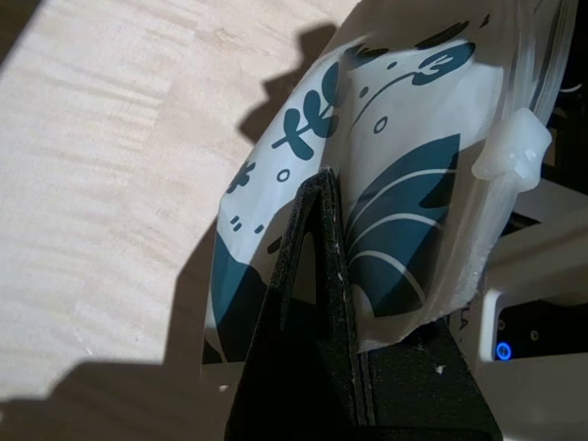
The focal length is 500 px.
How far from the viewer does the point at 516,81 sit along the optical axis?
0.281 feet

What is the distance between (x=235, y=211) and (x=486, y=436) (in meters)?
0.08

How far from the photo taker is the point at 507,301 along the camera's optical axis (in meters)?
0.44

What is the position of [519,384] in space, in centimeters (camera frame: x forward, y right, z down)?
(36.1, 16.2, 11.8)

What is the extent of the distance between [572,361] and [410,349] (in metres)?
0.29

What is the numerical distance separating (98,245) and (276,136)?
137mm

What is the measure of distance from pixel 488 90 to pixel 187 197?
0.628 feet

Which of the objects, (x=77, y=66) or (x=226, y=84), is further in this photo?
(x=226, y=84)

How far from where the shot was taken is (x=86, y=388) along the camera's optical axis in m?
0.22

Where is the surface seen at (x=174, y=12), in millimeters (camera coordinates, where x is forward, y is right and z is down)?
(286, -70, -121)

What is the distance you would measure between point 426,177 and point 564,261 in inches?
12.38

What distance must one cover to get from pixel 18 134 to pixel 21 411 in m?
0.13

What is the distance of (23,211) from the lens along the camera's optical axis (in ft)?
0.75

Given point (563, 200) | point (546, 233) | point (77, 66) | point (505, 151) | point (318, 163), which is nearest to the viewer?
point (505, 151)

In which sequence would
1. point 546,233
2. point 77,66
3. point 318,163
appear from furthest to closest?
point 546,233, point 77,66, point 318,163

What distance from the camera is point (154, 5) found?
0.28 metres

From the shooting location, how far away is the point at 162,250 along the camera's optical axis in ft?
0.81

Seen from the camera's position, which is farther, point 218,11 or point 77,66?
point 218,11

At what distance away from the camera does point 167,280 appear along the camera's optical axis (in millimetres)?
243

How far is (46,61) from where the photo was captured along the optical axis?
25.3cm

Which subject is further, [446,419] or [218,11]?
[218,11]

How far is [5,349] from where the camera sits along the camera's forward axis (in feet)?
0.70

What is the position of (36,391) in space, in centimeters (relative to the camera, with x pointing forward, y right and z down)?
(21.3, -10.9, 7.2)
